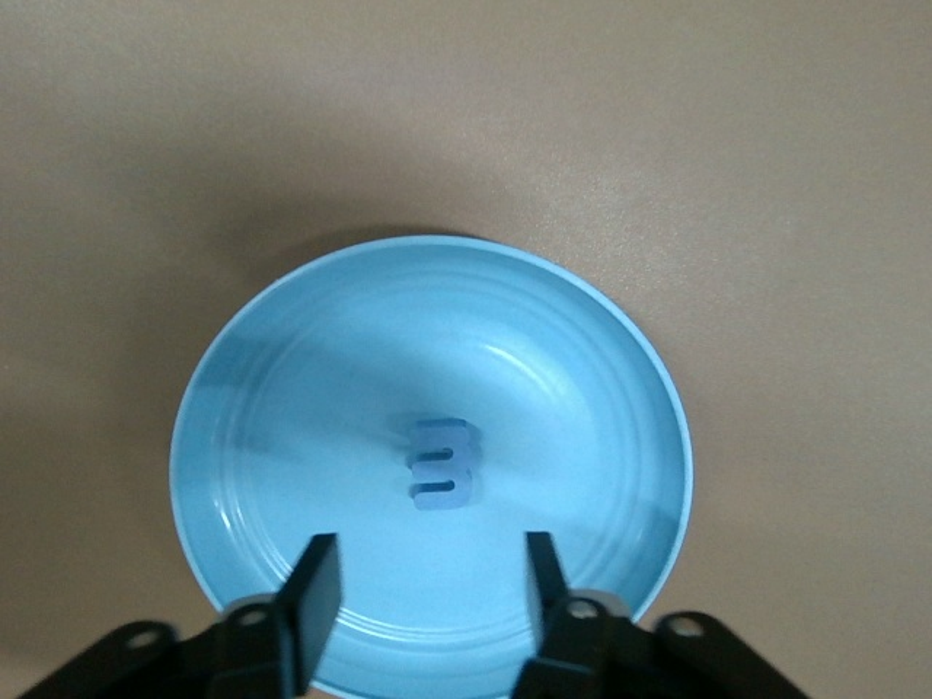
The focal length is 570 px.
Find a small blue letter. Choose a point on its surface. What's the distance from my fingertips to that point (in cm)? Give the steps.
Where the fingertips would meet: at (432, 557), depth ≈ 16.4 cm
Small blue letter: at (443, 466), depth ≈ 22.4 cm
Forward = object depth − fingertip depth = 22.4 − 16.4 = 6.0 cm
Right of the fingertips ≈ 0.0 cm
Down from the fingertips ≈ -1.4 cm
Straight-line distance = √(forward² + right² + down²) = √(6.0² + 0.0² + (-1.4)²) = 6.2 cm
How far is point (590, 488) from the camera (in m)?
0.233
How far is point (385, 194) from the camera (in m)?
0.209
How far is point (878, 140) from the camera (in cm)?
20.9
